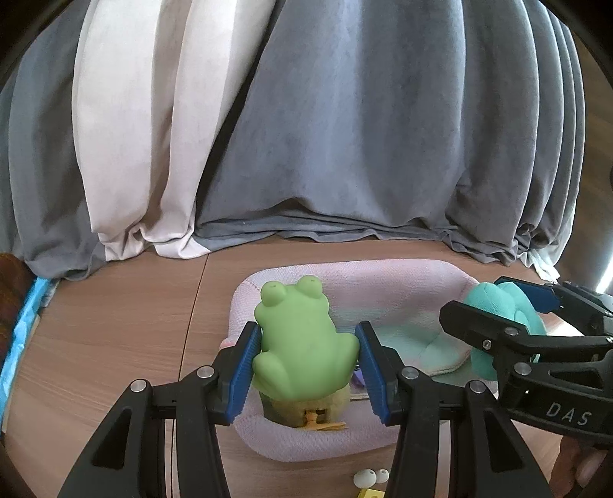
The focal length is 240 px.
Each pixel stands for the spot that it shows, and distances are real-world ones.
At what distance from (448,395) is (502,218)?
0.487 meters

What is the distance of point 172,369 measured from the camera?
0.222m

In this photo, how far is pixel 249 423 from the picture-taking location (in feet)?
0.337

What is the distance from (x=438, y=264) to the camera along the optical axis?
0.216 m

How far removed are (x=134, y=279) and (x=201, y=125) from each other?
27.5 centimetres

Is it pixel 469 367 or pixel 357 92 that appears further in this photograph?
pixel 357 92

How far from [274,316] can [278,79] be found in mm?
285

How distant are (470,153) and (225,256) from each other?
1.762 ft

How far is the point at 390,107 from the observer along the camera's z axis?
0.326 metres

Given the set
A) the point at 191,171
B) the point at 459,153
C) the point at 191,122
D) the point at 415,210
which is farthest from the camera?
the point at 415,210

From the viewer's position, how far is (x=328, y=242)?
1.485 feet

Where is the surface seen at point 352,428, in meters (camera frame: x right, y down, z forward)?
(0.025, 0.087, 0.104)

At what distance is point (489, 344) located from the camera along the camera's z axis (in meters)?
0.077

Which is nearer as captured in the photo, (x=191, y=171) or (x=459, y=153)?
(x=191, y=171)

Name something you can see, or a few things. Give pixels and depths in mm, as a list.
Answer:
- pink knitted fabric basket (383, 276): 206 mm

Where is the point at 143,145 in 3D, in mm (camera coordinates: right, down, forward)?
(-229, -169, 241)

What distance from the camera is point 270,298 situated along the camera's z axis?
110mm

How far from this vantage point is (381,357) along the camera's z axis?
0.086m
